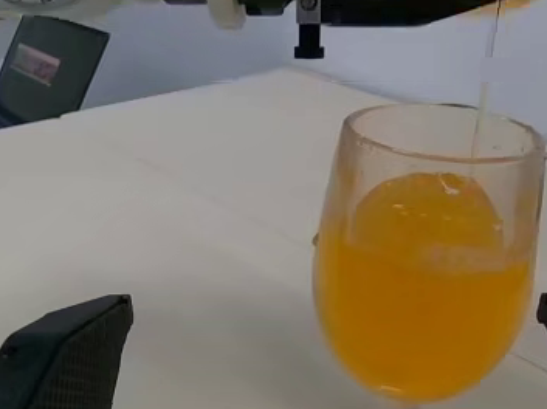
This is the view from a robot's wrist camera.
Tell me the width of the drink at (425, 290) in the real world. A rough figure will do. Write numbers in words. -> Six centimetres
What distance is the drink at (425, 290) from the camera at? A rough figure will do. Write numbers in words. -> Seventeen centimetres
